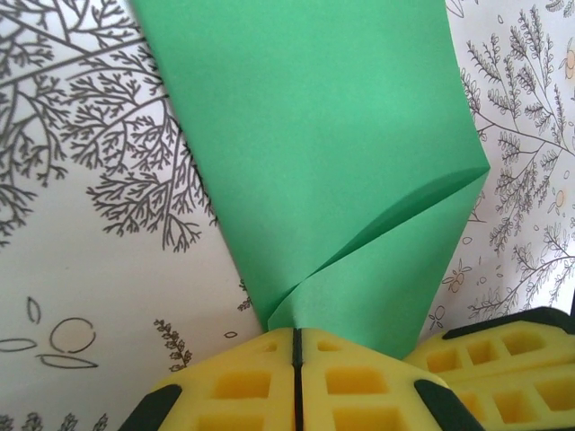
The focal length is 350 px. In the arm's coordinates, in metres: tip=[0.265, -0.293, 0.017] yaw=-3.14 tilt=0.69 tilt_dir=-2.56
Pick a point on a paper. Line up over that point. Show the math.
Paper: pixel (323, 135)
Going straight down, the gripper lands at: (292, 340)
Error right in the image ≈ 0.009 m
Error up in the image ≈ 0.055 m
Image right, in the arm's axes = (cos(yaw), sin(yaw)) = (cos(-3.14), sin(-3.14)) = (-1.000, -0.002)
Image up, in the arm's axes = (-sin(yaw), cos(yaw)) = (0.002, -1.000)
Move = error right × image right + error up × image up = 0.009 × (-1.000, -0.002) + 0.055 × (0.002, -1.000) = (-0.009, -0.055) m
New position = tip + move = (0.265, -0.293) + (-0.009, -0.055) = (0.256, -0.348) m
Length of the move = √((-0.009)² + (-0.055)²) = 0.056 m
Lined up already (within 0.02 m)? 0.056 ≥ 0.02, so no
